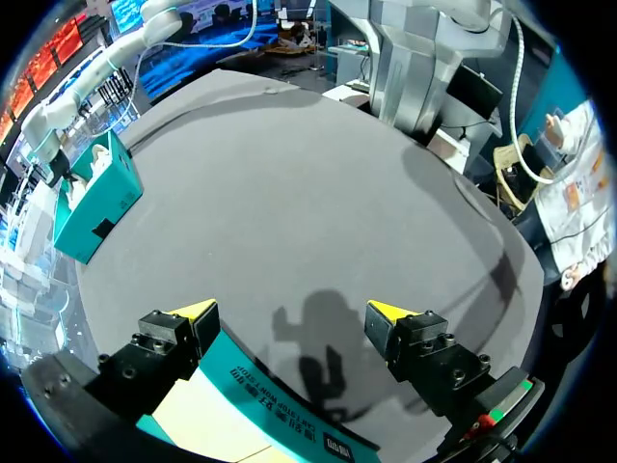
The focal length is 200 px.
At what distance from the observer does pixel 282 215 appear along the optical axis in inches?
14.55

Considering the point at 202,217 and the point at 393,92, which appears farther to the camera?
the point at 393,92

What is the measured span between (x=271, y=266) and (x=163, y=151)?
50.0cm

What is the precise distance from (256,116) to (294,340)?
0.561 m

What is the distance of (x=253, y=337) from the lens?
280 millimetres

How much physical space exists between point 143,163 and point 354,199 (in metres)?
0.625

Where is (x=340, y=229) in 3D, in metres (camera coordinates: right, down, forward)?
(0.070, -0.001, 0.352)

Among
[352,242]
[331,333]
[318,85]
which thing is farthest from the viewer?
[318,85]

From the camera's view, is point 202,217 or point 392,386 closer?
point 392,386

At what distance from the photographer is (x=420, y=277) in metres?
0.306

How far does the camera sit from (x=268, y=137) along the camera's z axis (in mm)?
467

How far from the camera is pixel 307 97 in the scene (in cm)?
54.9

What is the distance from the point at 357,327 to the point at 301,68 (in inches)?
124.68

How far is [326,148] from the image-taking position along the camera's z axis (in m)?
0.441

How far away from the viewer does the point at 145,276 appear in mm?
326

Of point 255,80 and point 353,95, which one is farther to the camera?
point 353,95

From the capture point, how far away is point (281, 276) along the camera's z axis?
32.2 centimetres

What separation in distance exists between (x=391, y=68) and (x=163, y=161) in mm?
829

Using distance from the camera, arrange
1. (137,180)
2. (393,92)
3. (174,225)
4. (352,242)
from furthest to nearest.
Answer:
1. (393,92)
2. (137,180)
3. (174,225)
4. (352,242)

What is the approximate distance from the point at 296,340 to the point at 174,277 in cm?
25.0

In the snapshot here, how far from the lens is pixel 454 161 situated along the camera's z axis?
0.708 meters

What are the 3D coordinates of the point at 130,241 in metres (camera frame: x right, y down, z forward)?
(-0.405, 0.028, 0.361)

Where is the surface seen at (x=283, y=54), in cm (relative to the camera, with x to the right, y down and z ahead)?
(-29.6, -315.8, 265.4)
